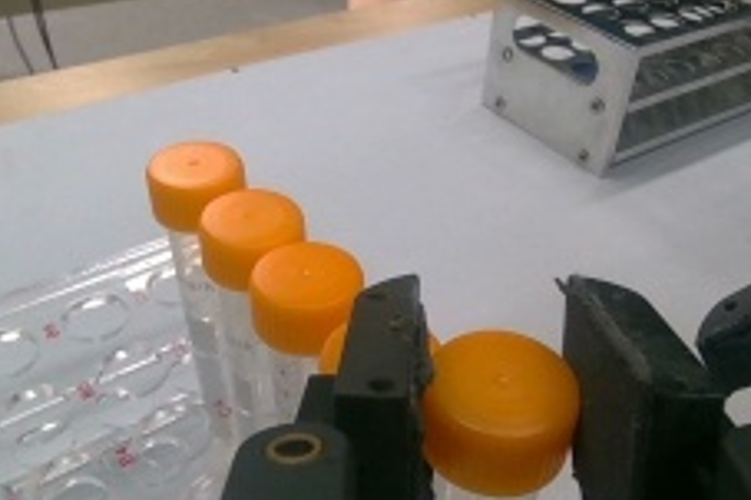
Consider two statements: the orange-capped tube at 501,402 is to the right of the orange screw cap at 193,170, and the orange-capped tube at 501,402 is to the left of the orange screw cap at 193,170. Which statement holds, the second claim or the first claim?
the first claim

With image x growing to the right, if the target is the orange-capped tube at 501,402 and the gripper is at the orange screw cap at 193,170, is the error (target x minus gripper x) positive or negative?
positive

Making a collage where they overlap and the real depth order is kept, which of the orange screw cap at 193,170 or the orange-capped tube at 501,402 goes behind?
the orange screw cap

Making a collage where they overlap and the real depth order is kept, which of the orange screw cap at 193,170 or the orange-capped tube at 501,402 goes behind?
the orange screw cap

